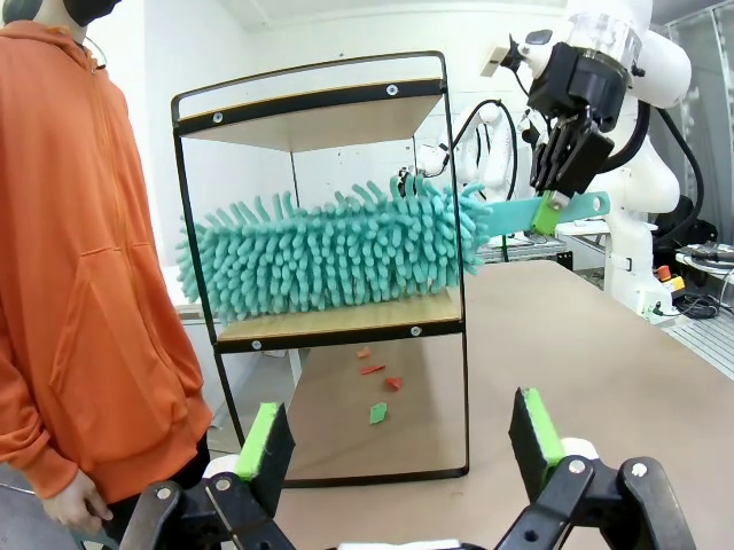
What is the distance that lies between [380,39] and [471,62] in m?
0.819

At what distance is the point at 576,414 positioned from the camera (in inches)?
16.39

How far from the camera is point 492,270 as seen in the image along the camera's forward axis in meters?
1.036

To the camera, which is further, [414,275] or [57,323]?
[57,323]

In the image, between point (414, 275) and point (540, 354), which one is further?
point (540, 354)

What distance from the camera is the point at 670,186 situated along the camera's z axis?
0.763m

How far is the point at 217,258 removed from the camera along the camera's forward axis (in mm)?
343

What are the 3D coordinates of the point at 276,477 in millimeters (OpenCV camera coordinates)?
(-28, 60, 116)

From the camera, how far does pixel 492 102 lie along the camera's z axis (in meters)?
1.844

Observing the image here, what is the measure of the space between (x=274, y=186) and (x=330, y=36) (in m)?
1.433

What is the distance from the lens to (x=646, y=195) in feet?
2.617

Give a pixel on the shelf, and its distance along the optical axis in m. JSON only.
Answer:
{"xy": [345, 324], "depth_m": 0.327}

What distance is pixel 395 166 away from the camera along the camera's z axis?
11.338 feet

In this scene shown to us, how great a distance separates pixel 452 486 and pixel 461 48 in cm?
366.7

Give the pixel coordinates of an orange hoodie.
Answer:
(69,264)

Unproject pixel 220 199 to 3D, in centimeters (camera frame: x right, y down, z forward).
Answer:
(-97.5, -54.3, 262.1)

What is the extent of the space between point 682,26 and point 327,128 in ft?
12.174

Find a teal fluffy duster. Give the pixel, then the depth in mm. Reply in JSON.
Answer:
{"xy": [334, 258], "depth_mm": 342}

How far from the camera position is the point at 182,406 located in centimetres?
55.6

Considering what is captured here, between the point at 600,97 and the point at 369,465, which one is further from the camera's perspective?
the point at 369,465
